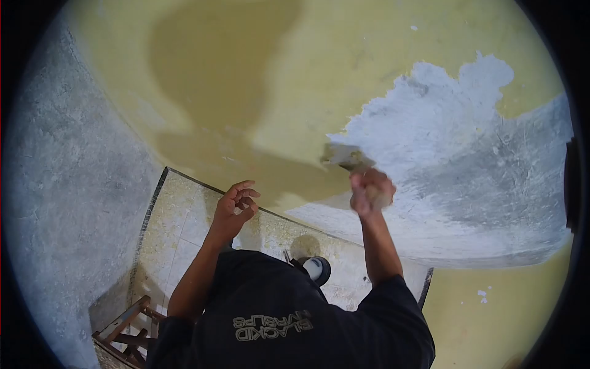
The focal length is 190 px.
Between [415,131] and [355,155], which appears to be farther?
[355,155]

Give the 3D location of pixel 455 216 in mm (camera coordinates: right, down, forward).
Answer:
(485, 93, 390)

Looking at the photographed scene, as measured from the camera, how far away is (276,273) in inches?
15.44

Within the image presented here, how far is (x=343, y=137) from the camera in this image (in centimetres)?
31.0

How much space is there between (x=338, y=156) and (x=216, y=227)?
288 millimetres

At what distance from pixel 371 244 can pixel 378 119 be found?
0.834ft

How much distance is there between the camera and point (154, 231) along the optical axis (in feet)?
3.688

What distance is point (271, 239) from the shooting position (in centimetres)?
138.1

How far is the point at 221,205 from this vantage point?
14.35 inches

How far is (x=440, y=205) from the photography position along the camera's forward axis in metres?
0.377

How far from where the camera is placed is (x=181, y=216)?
3.958ft

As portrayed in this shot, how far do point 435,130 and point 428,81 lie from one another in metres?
0.084

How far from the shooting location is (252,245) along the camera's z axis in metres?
1.329

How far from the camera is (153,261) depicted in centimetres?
107.1

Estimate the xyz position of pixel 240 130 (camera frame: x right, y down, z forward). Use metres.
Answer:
(-0.112, -0.122, 0.396)

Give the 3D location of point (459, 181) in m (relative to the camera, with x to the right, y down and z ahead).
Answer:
(0.336, -0.008, 0.265)

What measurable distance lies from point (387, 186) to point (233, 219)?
0.941 ft

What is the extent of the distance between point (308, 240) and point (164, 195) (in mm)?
1190

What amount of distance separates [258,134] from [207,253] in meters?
0.274
